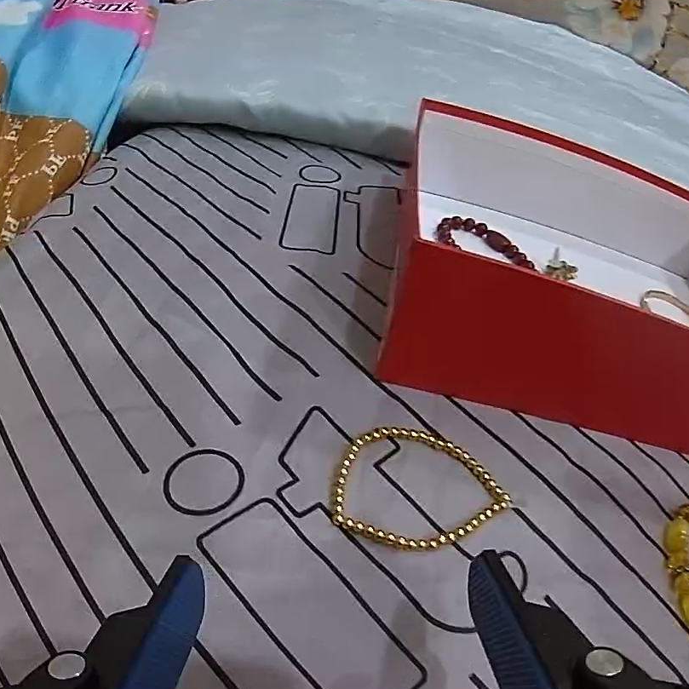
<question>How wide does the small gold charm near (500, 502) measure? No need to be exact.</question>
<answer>6 cm</answer>
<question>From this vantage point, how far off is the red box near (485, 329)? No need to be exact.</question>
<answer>17 cm</answer>
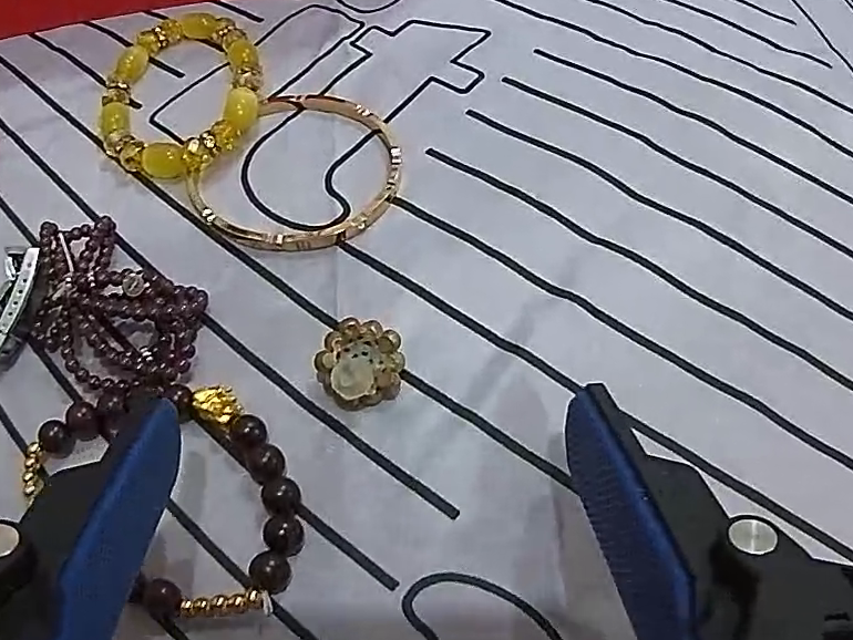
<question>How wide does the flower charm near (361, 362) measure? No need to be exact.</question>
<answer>2 cm</answer>
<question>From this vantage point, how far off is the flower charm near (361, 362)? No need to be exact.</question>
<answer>14 cm</answer>
